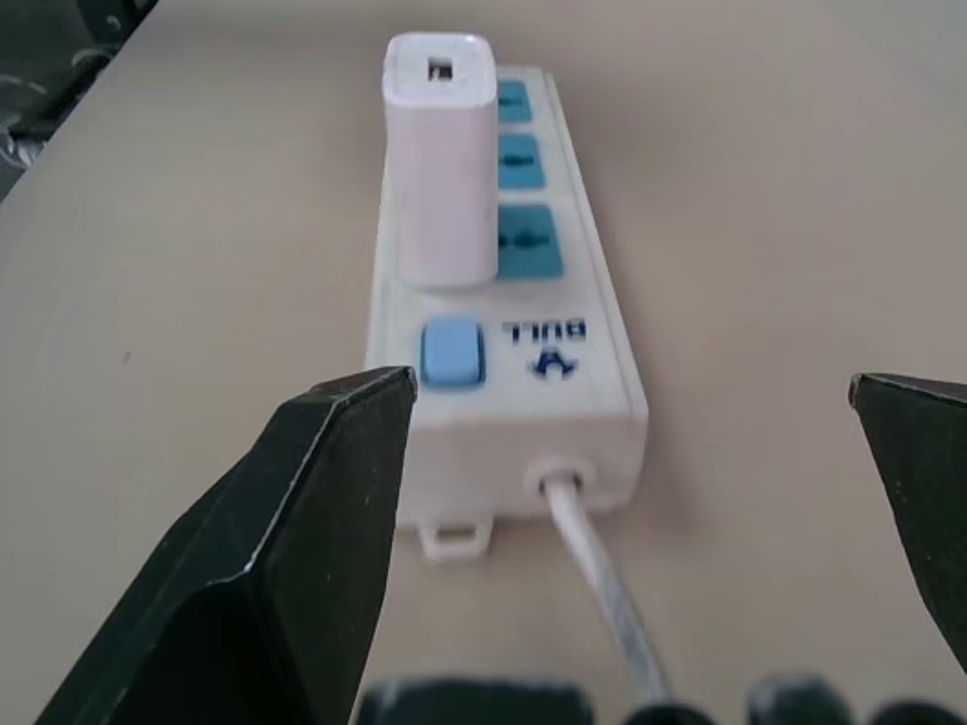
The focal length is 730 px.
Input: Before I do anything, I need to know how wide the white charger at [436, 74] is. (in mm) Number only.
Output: 23
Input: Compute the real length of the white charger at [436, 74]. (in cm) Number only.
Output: 6
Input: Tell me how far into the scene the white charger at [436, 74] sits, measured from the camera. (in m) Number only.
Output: 0.15
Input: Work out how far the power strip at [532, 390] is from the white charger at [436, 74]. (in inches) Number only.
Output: 3
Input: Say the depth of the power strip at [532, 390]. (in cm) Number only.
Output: 15
